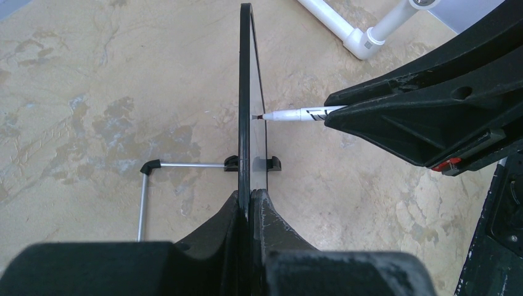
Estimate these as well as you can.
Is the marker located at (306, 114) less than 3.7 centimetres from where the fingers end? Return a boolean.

False

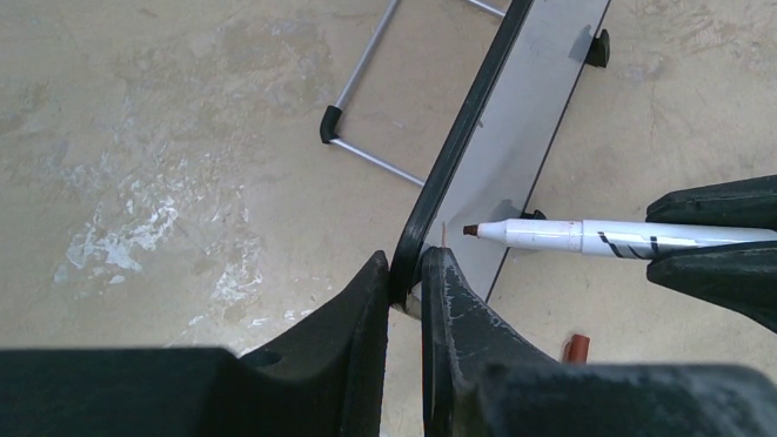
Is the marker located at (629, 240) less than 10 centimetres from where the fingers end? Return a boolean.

True

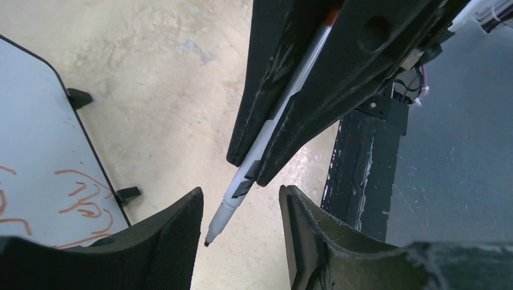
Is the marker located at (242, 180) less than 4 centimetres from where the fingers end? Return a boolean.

True

